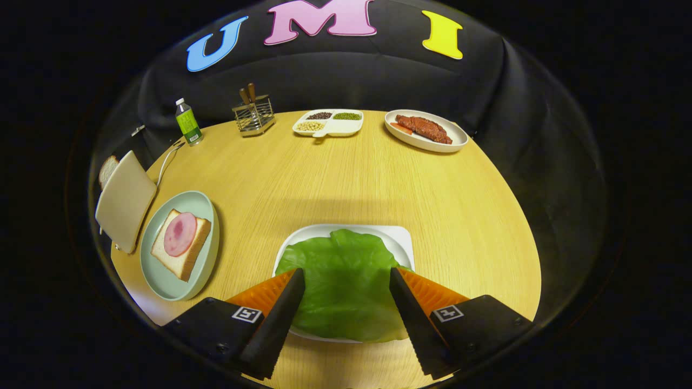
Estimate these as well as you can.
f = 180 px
quick q: the spot at (397, 184) farther from cam than the spot at (342, 132)?

No

Give me the difference in range between the spot at (405, 94) and the spot at (265, 135), the first being farther. Give it in centimeters.

8.8 cm

How far away does the spot at (379, 193) sit from the point where this was shot (centimeters)?

24.9 cm

Depth reading at the spot at (237, 180) (centimeters)?

27.2 cm

Taking 10 cm as the threshold, is the spot at (441, 163) beyond it from the camera?

Yes

